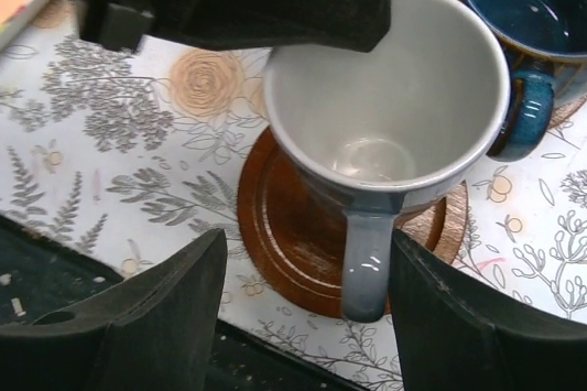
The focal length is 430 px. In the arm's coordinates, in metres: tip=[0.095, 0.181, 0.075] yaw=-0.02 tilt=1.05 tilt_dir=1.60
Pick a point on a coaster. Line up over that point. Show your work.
Coaster: at (294, 240)
Going straight down, the gripper lands at: (316, 245)
Gap right in the image ≈ -0.011 m
Gap up in the image ≈ 0.002 m
Image right, in the arm's axes = (cos(yaw), sin(yaw)) = (cos(-0.02), sin(-0.02)) = (1.000, -0.020)
Image up, in the arm's axes = (-sin(yaw), cos(yaw)) = (0.020, 1.000)
Move = gap right × image right + gap up × image up = -0.011 × (1.000, -0.020) + 0.002 × (0.020, 1.000) = (-0.011, 0.002) m
New position = tip + move = (0.095, 0.181) + (-0.011, 0.002) = (0.084, 0.183) m
Length of the move = √((-0.011)² + 0.002²) = 0.011 m
Lined up to begin with (within 0.02 m)? 0.011 < 0.02, so yes
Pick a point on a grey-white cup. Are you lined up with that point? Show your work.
Grey-white cup: at (382, 129)
Going straight down, the gripper lands at: (316, 245)
Gap right in the image ≈ 0.028 m
Gap up in the image ≈ 0.044 m
Image right, in the arm's axes = (cos(yaw), sin(yaw)) = (cos(-0.02), sin(-0.02)) = (1.000, -0.020)
Image up, in the arm's axes = (-sin(yaw), cos(yaw)) = (0.020, 1.000)
Move = gap right × image right + gap up × image up = 0.028 × (1.000, -0.020) + 0.044 × (0.020, 1.000) = (0.029, 0.043) m
New position = tip + move = (0.095, 0.181) + (0.029, 0.043) = (0.124, 0.224) m
Length of the move = √(0.029² + 0.043²) = 0.052 m
Lined up (within 0.02 m)? 0.052 ≥ 0.02, so no
